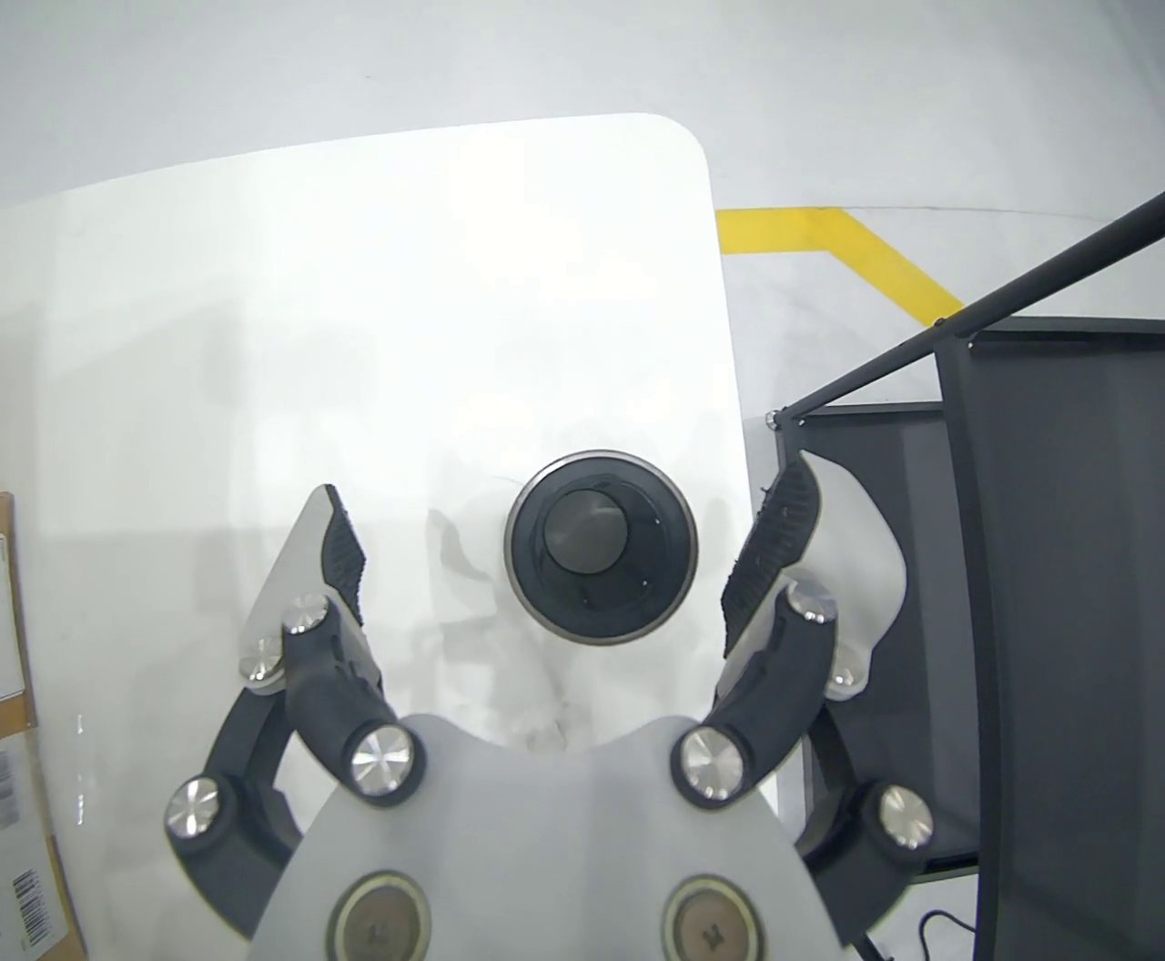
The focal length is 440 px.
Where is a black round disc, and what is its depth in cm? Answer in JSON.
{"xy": [601, 561], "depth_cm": 11.6}
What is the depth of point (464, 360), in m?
0.188
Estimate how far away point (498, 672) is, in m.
0.177
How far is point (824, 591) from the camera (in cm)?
7.5
